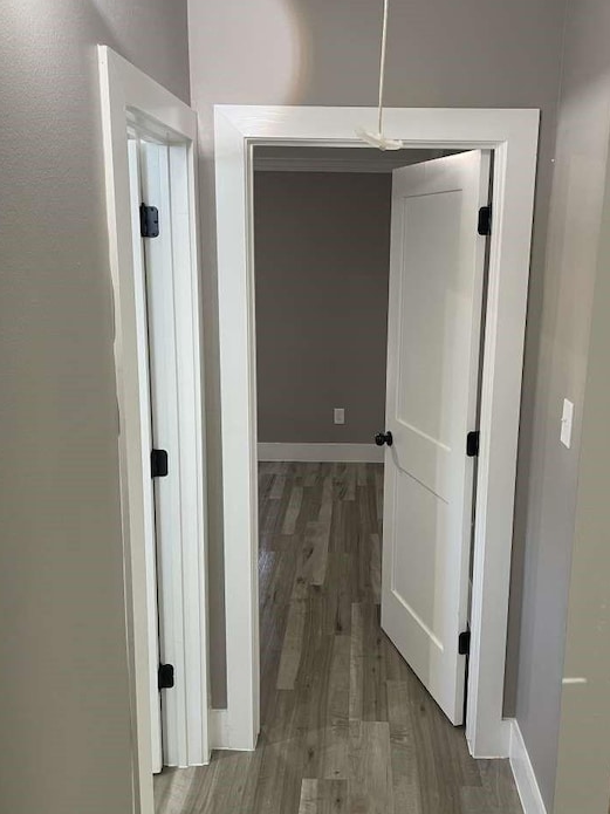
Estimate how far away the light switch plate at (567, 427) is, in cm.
209.8
